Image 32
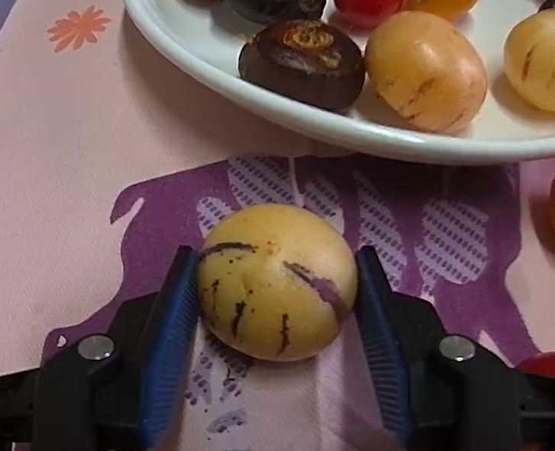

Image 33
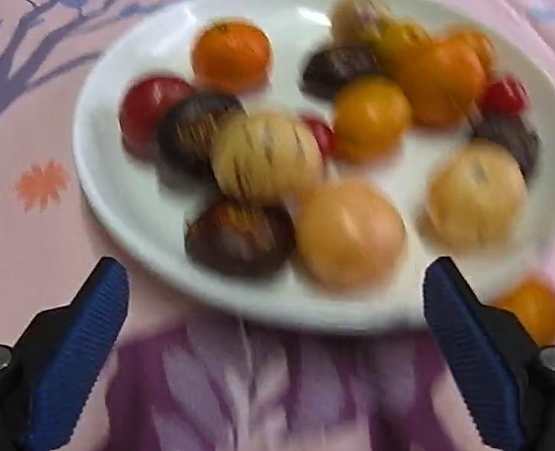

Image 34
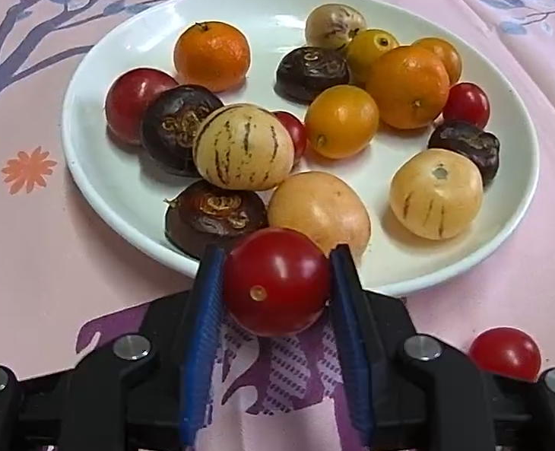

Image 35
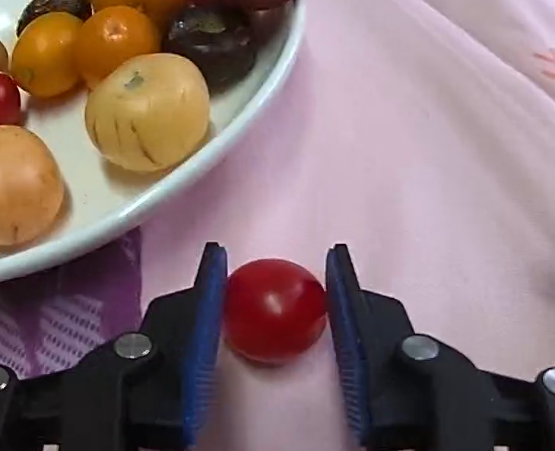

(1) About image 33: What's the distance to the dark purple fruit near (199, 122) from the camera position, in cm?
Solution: 19.0 cm.
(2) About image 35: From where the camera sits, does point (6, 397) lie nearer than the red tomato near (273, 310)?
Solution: Yes.
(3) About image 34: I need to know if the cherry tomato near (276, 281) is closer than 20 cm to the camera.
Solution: Yes.
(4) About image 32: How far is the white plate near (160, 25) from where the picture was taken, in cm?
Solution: 14.6 cm.
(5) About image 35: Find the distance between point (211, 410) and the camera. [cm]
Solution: 12.7 cm.
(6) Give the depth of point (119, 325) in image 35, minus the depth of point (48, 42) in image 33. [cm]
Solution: -16.6 cm.
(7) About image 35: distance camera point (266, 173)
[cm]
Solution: 17.1 cm.
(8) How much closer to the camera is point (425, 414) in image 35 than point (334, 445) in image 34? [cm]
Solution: 9.3 cm.
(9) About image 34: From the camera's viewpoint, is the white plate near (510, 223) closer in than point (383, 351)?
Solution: No.
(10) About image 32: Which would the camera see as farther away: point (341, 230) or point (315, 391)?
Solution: Point (341, 230).
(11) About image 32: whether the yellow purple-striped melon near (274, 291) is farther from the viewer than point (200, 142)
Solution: No.
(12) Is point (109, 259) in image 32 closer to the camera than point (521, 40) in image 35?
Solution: Yes.
